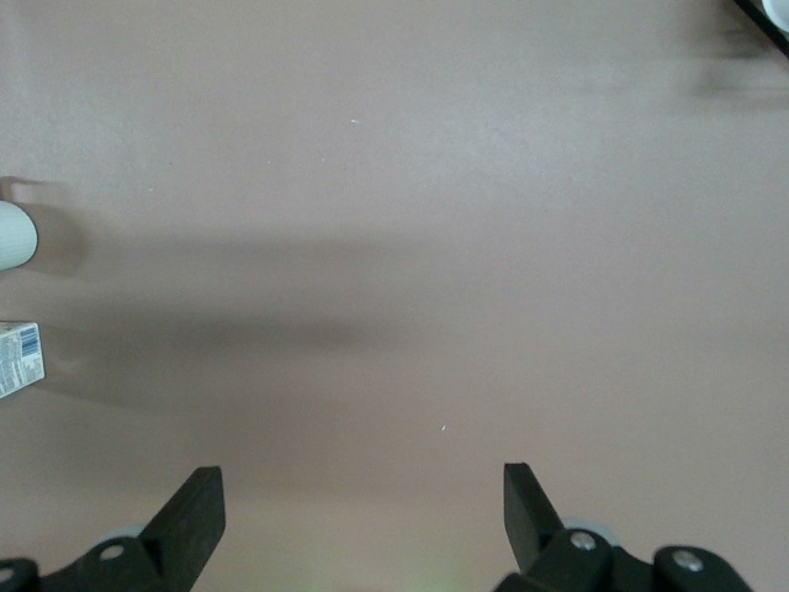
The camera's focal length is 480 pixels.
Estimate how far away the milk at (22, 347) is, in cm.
57.6
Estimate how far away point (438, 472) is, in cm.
60.6
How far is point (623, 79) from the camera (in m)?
0.491
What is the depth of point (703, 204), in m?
0.516
